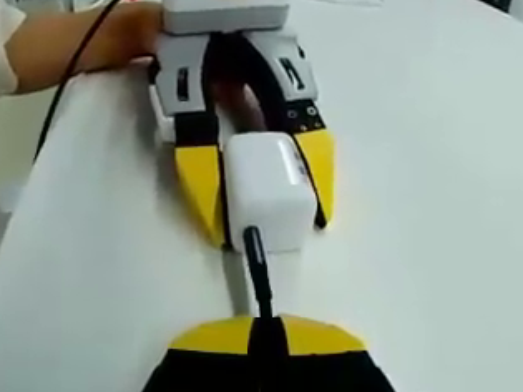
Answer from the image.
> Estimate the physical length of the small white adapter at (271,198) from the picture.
~0.057 m
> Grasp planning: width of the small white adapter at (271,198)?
~0.037 m
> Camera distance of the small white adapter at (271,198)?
~0.148 m
